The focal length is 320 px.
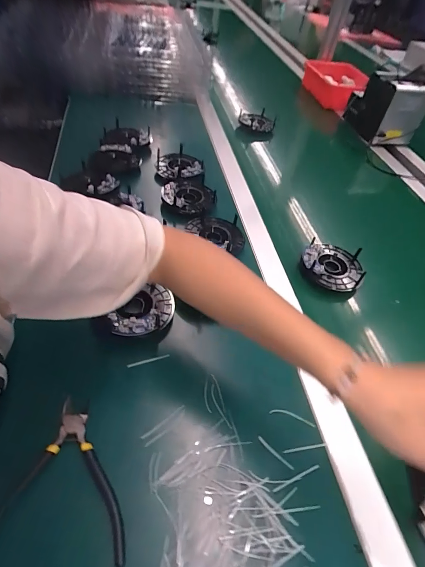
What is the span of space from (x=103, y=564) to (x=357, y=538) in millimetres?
228

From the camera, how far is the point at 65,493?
0.303 m

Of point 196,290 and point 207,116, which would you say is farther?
point 207,116

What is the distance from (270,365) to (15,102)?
1025 mm

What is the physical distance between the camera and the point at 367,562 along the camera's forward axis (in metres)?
0.291

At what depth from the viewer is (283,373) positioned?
40.1 cm

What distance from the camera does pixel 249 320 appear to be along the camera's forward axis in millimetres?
269

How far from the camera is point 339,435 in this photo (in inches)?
14.61

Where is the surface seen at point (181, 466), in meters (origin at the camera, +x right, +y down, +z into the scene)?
(-0.031, 0.182, 0.323)

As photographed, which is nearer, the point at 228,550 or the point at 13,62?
the point at 228,550

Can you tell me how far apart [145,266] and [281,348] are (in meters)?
0.130

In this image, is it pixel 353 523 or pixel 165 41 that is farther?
pixel 165 41

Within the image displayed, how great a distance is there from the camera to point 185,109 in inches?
35.84

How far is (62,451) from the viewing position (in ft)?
1.041

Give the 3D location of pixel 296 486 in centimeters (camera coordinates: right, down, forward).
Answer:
(8.4, 20.2, 32.2)

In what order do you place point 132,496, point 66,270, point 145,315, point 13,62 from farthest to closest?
1. point 13,62
2. point 145,315
3. point 132,496
4. point 66,270

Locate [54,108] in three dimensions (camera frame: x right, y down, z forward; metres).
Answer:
(-0.430, -0.474, 0.882)

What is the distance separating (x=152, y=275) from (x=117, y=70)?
0.808 meters

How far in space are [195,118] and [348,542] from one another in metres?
0.928

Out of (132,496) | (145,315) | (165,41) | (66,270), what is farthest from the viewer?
(165,41)

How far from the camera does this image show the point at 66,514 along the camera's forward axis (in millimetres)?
295

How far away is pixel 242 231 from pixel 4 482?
46.0 cm

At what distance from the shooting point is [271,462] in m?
0.335
